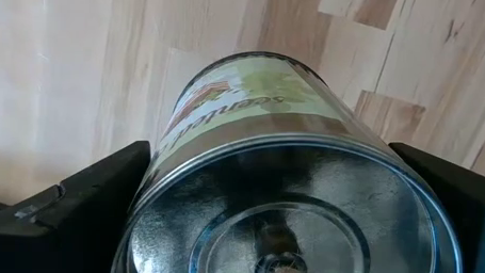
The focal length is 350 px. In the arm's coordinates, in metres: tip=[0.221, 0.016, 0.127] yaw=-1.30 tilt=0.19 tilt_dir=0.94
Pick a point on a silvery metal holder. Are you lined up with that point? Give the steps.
Silvery metal holder: at (285, 197)
Going straight down, the gripper lands at: (271, 165)
Gap right in the image: about 0.004 m
Gap up in the image: about 0.005 m, ignoring height (the point only appears below the landing spot because of the viewpoint)
Image right, in the arm's axes = (cos(yaw), sin(yaw)) = (cos(-1.30), sin(-1.30)) = (0.267, -0.964)
Image up, in the arm's axes = (-sin(yaw), cos(yaw)) = (0.964, 0.267)
Move = gap right * image right + gap up * image up = 0.004 * (0.267, -0.964) + 0.005 * (0.964, 0.267) = (0.006, -0.003) m
Goal = tip + move = (0.221, 0.016) + (0.006, -0.003) = (0.227, 0.013) m
Length of the move = sqrt(0.006^2 + (-0.003)^2) = 0.007 m
Lined up (within 0.02 m)? 0.007 < 0.02, so yes
